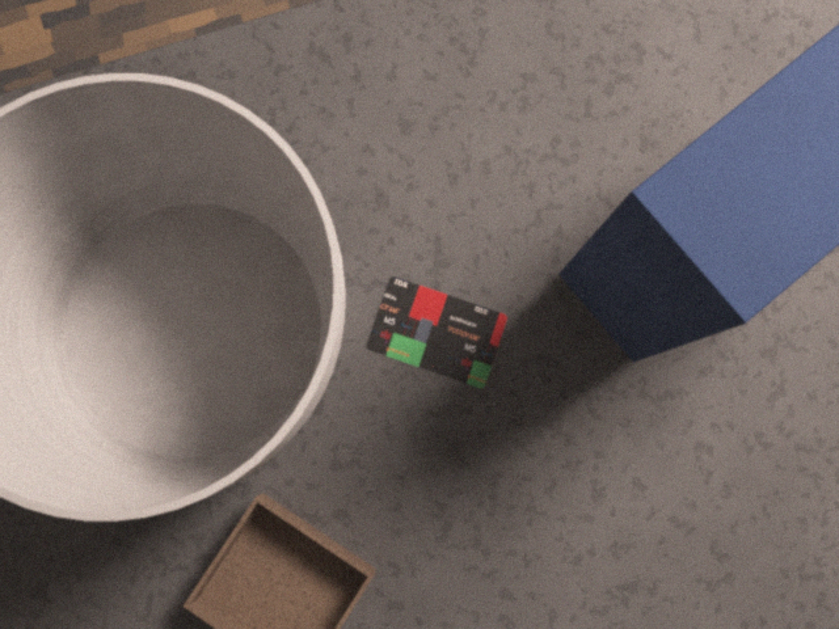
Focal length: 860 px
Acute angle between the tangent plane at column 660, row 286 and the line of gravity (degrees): 0°
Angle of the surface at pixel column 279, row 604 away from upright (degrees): 90°
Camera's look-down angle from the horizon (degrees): 82°
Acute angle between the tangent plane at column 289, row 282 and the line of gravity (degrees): 90°
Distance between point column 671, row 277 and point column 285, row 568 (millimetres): 316 millimetres
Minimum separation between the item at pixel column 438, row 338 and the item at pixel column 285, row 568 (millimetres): 119 millimetres
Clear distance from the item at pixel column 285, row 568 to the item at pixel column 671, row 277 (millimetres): 223 millimetres
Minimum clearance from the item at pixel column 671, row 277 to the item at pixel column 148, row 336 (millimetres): 140 millimetres
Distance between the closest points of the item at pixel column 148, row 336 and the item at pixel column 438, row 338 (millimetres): 27 millimetres
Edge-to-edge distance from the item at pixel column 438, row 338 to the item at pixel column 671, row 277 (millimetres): 47 millimetres
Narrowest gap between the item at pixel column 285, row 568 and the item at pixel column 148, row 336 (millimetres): 23 millimetres
